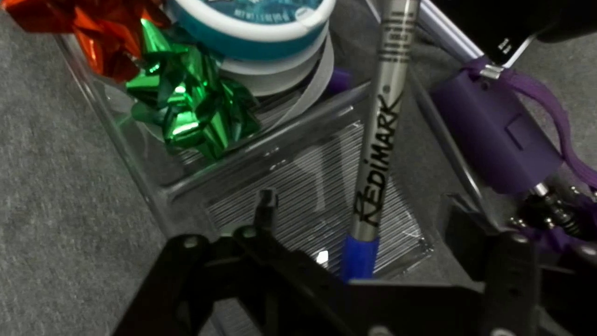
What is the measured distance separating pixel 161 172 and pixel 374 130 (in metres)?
0.119

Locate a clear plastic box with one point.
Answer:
[298, 172]

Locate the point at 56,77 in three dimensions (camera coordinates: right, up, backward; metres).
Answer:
(-0.131, 0.050, -0.186)

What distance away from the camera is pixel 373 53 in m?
0.211

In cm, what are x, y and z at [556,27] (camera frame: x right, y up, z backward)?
(14.5, 8.0, -19.2)

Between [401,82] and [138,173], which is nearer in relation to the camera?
[401,82]

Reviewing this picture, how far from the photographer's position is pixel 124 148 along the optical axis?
189mm

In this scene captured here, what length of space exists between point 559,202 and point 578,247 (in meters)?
0.102

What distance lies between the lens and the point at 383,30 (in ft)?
0.470

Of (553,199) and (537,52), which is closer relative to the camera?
(553,199)

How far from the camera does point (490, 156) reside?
194 mm

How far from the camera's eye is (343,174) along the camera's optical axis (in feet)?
0.680

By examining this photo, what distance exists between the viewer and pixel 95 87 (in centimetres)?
18.9

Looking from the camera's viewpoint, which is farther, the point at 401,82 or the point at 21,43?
the point at 21,43

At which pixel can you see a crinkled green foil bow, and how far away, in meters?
(193, 110), 0.147 meters

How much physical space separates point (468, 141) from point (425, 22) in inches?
3.04

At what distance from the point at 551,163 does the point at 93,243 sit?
251mm

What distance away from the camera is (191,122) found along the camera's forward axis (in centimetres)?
15.0

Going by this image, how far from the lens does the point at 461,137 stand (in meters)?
0.206
